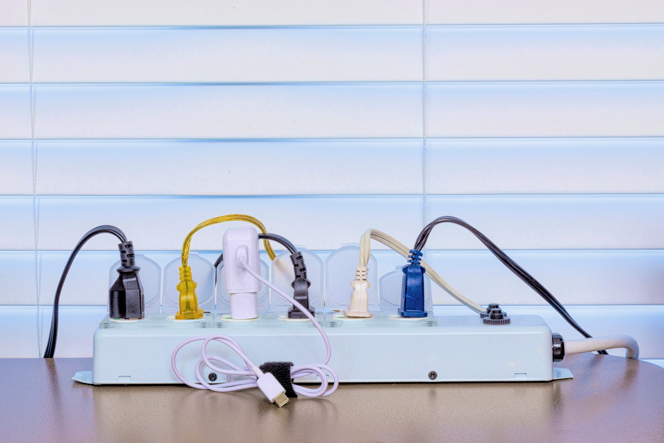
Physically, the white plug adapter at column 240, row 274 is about 70 mm in length.
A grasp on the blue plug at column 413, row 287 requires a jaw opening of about 18 mm.
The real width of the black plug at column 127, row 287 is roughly 24 mm.
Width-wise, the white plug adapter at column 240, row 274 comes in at 27 mm.
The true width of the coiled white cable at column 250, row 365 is 112 mm.
